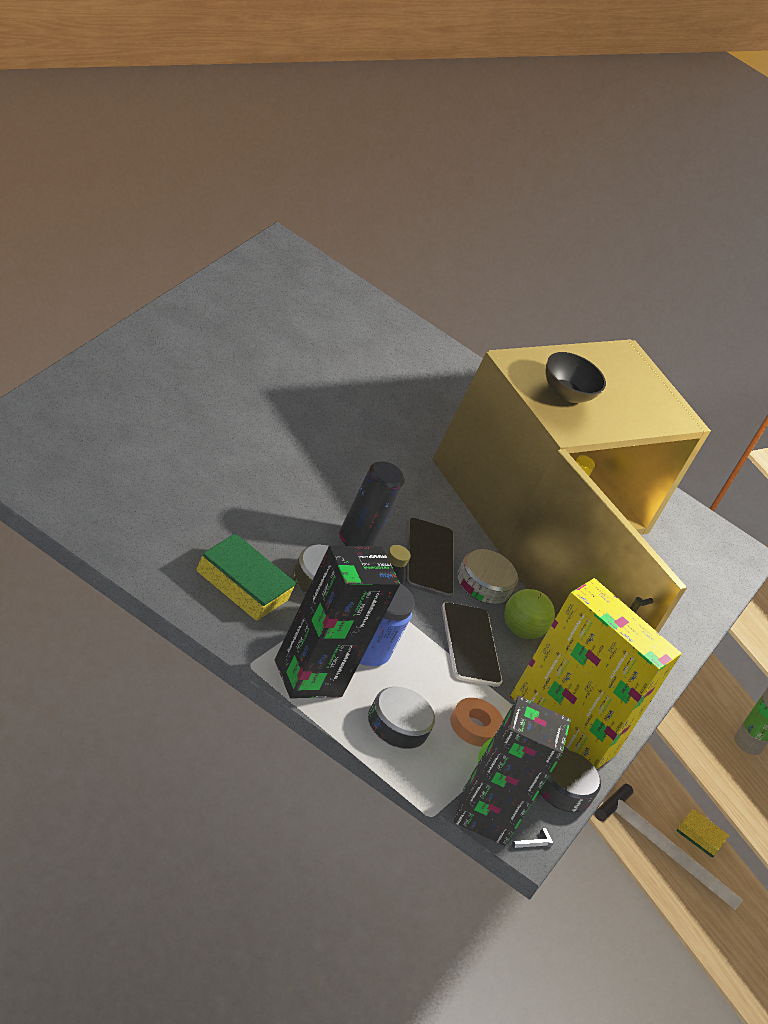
From the camera, the point at 550,517 is more distant than the box at 512,770 by 0.4 m.
Along the camera's viewing axis, the can at 401,717 is 2.8 m out.
The distance from the point at 161,872 to the can at 401,717 is 1.1 m.
Comparing the point at 690,489 with the sponge at 245,576, the object at greater depth is the point at 690,489.
From where the picture was taken, the point at 347,899 is about 3.9 m away.
The sponge at 245,576 lies at a distance from the box at 512,770 of about 0.5 m.
